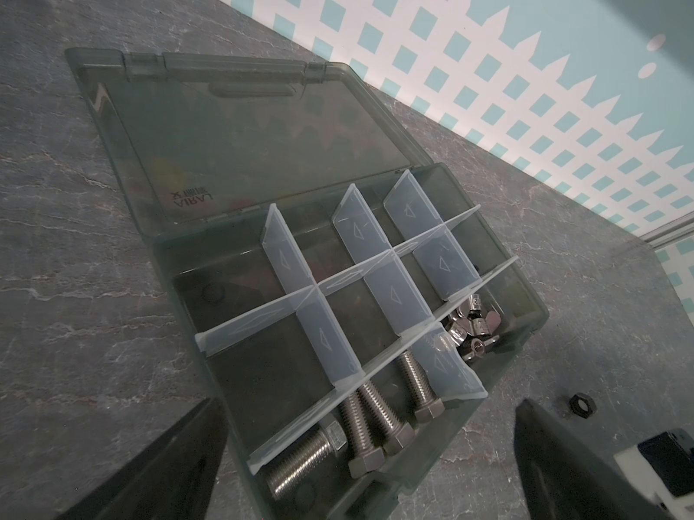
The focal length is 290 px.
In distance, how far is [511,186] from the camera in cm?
47.3

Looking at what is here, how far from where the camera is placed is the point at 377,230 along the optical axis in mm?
237

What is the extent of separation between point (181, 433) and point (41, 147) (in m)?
0.259

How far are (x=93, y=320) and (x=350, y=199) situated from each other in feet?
0.627

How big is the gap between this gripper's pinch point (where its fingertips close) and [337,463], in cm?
13.7

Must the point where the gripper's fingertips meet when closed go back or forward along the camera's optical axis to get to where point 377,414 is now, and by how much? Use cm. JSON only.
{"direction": "forward", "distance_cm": 12.0}

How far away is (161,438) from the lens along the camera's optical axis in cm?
7.7

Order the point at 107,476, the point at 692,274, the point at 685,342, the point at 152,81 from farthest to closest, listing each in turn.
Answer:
the point at 692,274, the point at 685,342, the point at 152,81, the point at 107,476

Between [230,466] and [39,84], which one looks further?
[39,84]

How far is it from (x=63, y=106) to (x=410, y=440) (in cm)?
36.1

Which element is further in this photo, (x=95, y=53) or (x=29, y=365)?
(x=95, y=53)

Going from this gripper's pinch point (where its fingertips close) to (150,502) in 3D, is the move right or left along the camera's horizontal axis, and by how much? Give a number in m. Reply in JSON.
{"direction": "left", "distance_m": 0.049}

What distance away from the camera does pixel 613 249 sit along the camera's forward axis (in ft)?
1.743

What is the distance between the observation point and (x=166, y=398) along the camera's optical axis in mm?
189

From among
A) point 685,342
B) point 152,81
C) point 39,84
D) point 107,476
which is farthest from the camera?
point 685,342

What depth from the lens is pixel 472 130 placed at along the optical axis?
515mm

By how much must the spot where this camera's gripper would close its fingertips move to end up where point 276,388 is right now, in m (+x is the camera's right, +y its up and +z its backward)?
(-0.054, -0.036, -0.115)

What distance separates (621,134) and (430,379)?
22.52 inches

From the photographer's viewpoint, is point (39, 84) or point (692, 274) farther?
point (692, 274)

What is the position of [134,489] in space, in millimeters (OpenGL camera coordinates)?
(-43, -44, -64)

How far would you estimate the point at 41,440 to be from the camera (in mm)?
164

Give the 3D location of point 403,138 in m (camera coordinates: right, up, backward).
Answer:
(0.075, 0.149, -0.372)

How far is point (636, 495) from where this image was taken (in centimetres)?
5.7

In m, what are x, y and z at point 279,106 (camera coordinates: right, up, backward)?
(-0.077, 0.166, -0.336)

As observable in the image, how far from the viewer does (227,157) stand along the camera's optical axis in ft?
0.920

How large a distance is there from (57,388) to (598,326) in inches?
22.57

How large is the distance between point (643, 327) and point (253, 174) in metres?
0.629
